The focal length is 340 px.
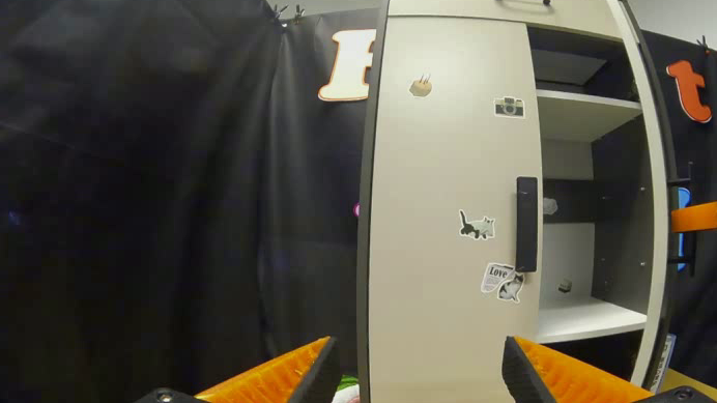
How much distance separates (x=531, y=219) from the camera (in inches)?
15.93

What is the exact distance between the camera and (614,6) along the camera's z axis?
0.813ft

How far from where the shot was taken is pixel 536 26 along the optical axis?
0.473 meters

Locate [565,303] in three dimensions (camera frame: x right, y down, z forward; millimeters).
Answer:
(487, 288, 651)

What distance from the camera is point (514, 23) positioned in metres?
0.477

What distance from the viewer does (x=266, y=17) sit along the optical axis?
37.06 inches

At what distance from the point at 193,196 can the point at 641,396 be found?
0.825m

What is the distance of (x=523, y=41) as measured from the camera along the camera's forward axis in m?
0.468

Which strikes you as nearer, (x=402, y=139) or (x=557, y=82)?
(x=402, y=139)

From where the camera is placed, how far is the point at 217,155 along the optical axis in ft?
2.681

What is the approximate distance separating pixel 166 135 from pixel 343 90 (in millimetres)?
593

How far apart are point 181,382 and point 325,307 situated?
52.8cm

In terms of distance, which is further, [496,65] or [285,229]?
[285,229]

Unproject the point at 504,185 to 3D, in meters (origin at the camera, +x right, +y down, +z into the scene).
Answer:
(0.212, -0.026, 0.450)

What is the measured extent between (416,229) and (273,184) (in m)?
0.679

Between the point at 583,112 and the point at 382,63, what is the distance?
0.398m

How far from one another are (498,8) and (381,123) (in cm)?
35.3

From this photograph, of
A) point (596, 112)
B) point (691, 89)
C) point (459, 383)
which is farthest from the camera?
point (691, 89)

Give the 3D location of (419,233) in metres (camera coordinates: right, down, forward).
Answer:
(0.087, 0.053, 0.469)

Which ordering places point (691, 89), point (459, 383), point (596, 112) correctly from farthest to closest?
1. point (691, 89)
2. point (596, 112)
3. point (459, 383)

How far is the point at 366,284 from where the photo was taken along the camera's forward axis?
1.563ft

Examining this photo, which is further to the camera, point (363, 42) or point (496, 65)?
point (363, 42)

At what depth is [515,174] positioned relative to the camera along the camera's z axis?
1.471 feet
